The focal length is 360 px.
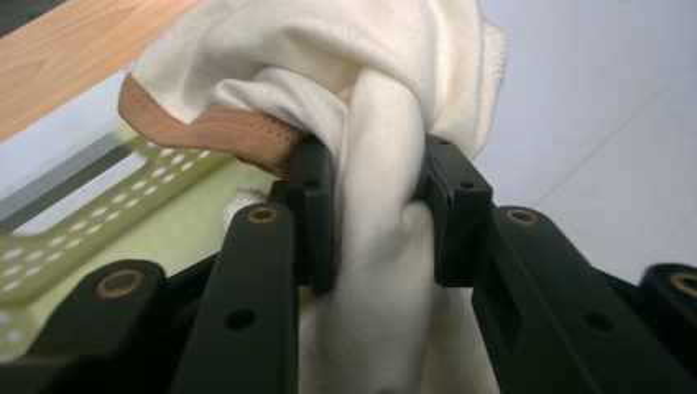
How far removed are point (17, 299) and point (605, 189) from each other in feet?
1.486

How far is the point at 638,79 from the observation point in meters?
0.319

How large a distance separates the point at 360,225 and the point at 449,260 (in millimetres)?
24

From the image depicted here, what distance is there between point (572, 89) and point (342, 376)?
0.333m

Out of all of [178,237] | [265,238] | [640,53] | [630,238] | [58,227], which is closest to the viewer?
[265,238]

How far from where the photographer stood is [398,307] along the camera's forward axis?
87 millimetres

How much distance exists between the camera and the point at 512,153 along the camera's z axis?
0.298m

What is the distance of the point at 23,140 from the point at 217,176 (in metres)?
0.150

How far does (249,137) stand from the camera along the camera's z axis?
0.343 feet

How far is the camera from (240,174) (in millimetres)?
276

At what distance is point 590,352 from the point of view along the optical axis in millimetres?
49

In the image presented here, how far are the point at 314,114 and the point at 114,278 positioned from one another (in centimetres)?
6.2

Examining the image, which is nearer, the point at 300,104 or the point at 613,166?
the point at 300,104

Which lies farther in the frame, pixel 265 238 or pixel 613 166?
pixel 613 166

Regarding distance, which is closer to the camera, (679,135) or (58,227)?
(58,227)

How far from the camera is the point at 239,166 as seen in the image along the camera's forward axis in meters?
0.277

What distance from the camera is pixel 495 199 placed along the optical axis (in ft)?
0.947

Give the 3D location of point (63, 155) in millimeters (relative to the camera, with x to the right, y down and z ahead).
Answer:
(-215, -31, 268)

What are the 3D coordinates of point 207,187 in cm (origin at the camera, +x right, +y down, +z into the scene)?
(-10.6, -0.6, 27.2)

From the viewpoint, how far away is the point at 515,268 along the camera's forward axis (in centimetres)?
6.8

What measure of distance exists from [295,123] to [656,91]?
1.221 feet

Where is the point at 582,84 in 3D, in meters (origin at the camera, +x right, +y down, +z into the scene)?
(0.210, -0.100, 0.315)

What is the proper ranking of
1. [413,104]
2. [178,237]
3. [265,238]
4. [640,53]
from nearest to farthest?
[265,238], [413,104], [178,237], [640,53]
